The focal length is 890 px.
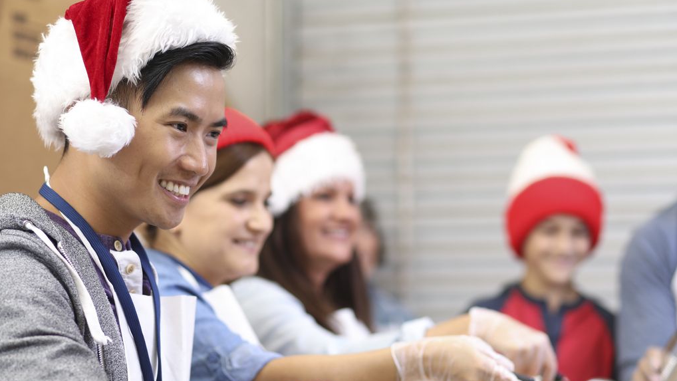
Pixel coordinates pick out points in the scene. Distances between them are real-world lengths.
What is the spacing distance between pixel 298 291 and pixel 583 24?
1.73 m

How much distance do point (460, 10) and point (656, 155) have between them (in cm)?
100

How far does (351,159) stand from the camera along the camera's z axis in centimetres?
297

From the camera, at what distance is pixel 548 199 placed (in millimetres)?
3025

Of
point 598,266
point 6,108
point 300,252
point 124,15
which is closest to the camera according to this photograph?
point 124,15

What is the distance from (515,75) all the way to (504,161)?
36 cm

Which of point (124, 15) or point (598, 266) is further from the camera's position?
point (598, 266)

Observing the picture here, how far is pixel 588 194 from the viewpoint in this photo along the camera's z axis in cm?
304

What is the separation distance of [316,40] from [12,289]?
2.79m

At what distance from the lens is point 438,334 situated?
208 cm

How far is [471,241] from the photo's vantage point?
12.3 feet

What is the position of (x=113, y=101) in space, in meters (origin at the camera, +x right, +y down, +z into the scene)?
(-0.35, -0.14, 1.37)

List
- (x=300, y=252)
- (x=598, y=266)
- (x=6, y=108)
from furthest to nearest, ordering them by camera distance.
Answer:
(x=598, y=266) > (x=300, y=252) > (x=6, y=108)

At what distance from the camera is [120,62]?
4.46 ft

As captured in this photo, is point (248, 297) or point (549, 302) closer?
point (248, 297)

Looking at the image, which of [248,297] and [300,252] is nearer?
[248,297]

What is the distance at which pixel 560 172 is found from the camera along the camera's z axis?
3.05m

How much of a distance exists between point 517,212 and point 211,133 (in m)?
1.88

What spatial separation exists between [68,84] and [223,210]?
0.76 metres

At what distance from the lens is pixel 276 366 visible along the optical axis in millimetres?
1818

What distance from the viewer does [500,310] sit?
10.2 feet

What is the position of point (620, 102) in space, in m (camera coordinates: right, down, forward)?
(1.13, -0.36, 3.56)

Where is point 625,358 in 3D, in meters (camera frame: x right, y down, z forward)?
(0.87, 0.51, 2.70)
